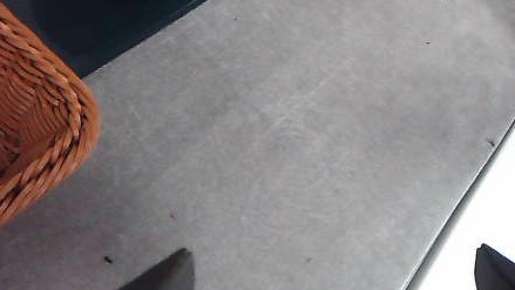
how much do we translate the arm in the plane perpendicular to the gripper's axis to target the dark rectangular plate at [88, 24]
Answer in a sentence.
The horizontal and vertical correction to target the dark rectangular plate is 16.5 centimeters to the left and 1.4 centimeters up.

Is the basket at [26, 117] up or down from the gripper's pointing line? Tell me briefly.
The gripper should go down.

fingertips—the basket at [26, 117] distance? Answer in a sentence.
The gap between the jaw tips and the basket is about 23.8 centimeters.

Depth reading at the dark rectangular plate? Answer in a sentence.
The camera sees the dark rectangular plate at a depth of 35.6 centimeters.

